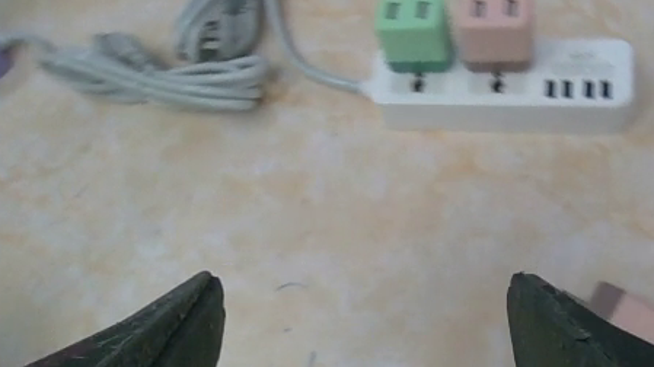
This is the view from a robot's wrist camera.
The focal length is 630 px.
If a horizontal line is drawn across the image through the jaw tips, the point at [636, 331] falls below it.
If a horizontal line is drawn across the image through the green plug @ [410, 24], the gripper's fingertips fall below it.
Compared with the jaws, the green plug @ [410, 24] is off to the right.
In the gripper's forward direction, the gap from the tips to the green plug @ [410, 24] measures 23.0 centimeters.
